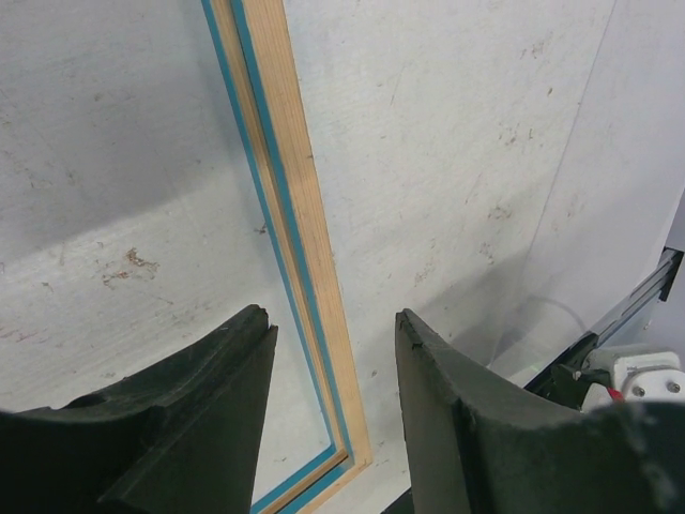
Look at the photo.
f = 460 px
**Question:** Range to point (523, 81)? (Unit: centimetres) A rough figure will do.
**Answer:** 28 cm

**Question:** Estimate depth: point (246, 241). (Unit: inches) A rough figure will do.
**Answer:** 8 in

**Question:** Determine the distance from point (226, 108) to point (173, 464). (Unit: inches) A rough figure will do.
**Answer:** 6 in

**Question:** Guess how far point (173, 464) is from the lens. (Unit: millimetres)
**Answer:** 69 mm

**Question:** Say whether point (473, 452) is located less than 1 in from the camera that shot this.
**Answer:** no

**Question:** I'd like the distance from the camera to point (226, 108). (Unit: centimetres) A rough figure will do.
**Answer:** 18 cm

